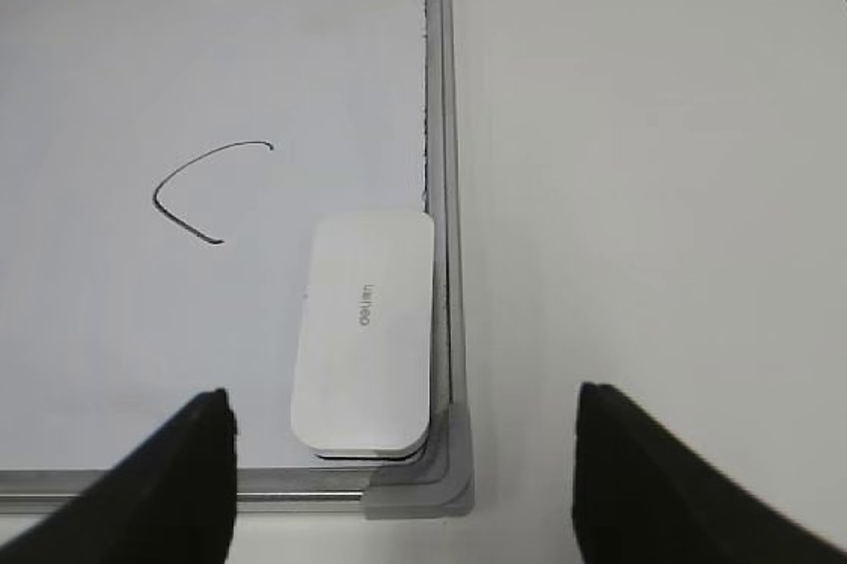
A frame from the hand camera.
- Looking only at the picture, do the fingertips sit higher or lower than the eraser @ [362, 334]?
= Lower
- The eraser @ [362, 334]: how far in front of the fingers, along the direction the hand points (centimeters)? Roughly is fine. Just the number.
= 21
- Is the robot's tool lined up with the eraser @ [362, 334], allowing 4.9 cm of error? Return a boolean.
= False
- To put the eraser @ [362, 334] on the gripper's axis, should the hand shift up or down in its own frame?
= down
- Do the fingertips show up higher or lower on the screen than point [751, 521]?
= Higher
